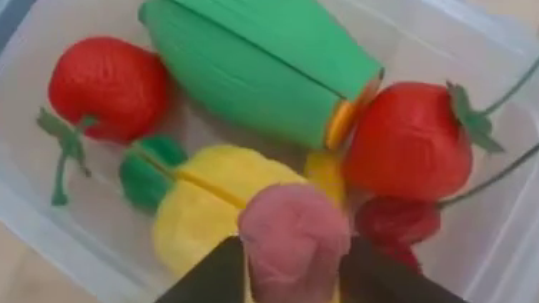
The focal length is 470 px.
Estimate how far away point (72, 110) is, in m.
0.16
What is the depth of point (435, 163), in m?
0.13
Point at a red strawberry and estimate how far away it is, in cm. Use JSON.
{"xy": [109, 87], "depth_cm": 15.4}
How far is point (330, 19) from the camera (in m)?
0.15
